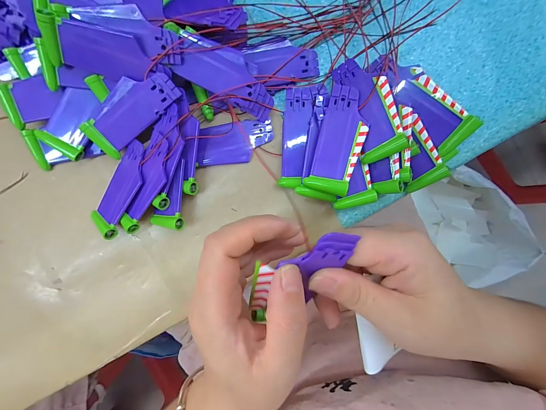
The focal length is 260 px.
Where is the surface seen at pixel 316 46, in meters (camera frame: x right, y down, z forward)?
(0.040, -0.145, 0.235)

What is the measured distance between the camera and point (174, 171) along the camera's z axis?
22.4 centimetres

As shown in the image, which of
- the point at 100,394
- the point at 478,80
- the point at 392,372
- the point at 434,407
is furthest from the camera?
the point at 100,394

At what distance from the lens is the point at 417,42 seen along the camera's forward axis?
9.18 inches

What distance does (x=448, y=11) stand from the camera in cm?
22.8

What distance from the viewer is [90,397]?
0.658 meters

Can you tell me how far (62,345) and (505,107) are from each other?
19.34 inches

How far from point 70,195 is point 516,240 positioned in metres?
0.801

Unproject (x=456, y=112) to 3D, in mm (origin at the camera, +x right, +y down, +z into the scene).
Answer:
(149, -75, 207)

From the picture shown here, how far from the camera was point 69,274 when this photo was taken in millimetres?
261

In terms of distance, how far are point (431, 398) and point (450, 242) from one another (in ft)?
1.726

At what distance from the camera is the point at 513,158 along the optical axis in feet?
3.284

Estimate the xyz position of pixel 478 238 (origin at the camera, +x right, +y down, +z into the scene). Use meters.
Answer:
(0.499, 0.082, 0.621)

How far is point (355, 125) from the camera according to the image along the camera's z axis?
215mm

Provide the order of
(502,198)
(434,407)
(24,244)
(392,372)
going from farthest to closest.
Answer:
(502,198), (24,244), (392,372), (434,407)

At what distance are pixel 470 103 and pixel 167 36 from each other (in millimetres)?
268

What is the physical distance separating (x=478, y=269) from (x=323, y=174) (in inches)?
22.69

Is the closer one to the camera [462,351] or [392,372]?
[462,351]

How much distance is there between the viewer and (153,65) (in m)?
0.203

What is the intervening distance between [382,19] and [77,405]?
850mm

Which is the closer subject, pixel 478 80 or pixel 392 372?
pixel 392 372

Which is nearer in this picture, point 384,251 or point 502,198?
point 384,251

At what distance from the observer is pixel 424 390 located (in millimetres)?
183
